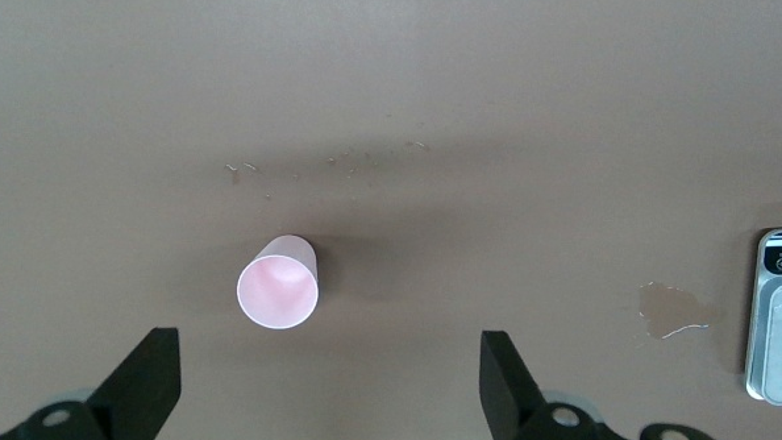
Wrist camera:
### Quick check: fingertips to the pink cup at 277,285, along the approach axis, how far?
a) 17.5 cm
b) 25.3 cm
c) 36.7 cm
c

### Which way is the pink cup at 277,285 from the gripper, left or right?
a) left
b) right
a

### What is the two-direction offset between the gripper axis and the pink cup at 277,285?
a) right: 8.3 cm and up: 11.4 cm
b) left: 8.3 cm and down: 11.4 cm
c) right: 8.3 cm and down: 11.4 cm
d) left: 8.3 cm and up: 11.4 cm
b

